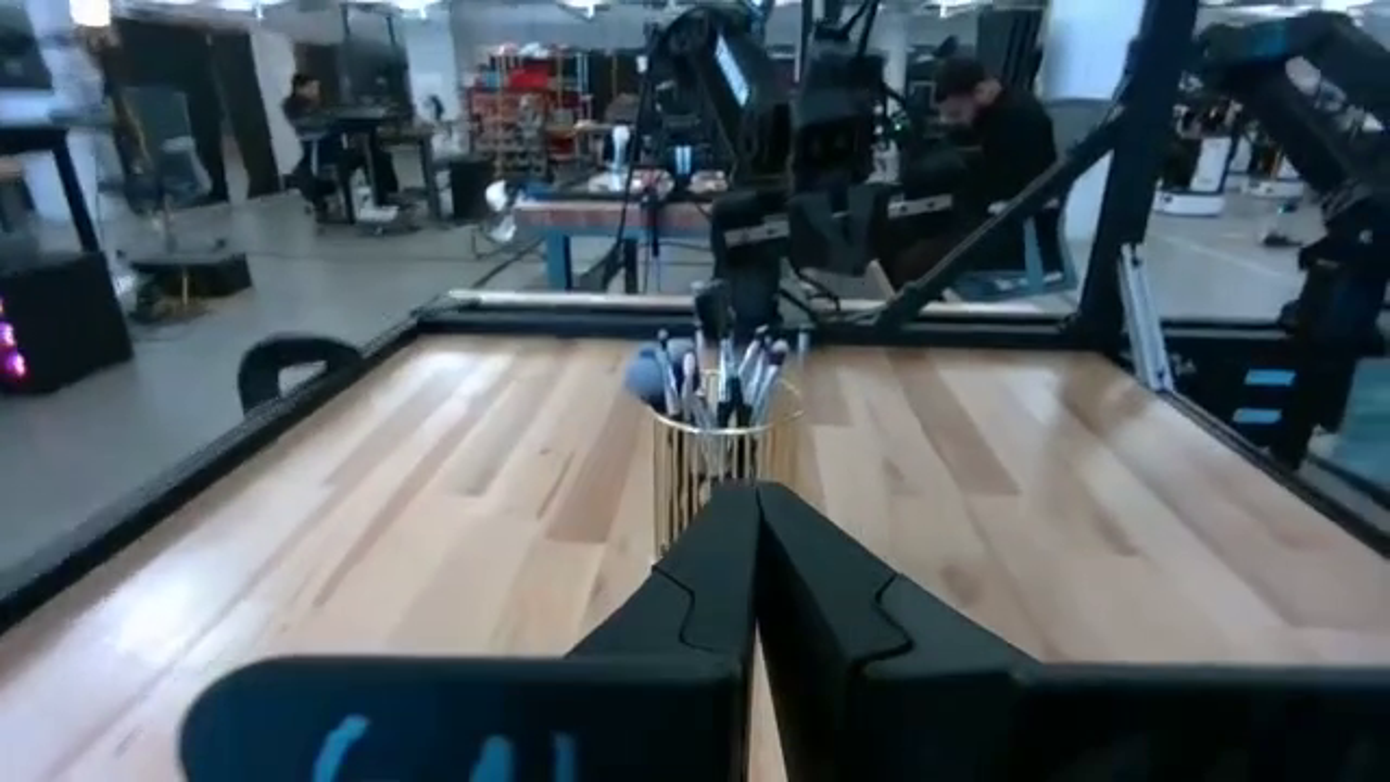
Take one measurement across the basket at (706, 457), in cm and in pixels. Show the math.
True size ≈ 7.3 cm
Edge pixels: (654, 485), (795, 449)
Size in pixels = sqrt((795 - 654)^2 + (485 - 449)^2) = 146 px
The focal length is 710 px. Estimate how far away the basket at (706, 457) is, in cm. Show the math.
Distance from the camera = focal length * true size / size in pixels = 710 * 7.3 / 146 = 35.5 cm
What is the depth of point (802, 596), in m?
0.08
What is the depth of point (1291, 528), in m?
0.42
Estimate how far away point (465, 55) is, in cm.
446.6
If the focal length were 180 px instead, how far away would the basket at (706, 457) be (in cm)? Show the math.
Distance from the camera = focal length * true size / size in pixels = 180 * 7.3 / 146 = 9.0 cm
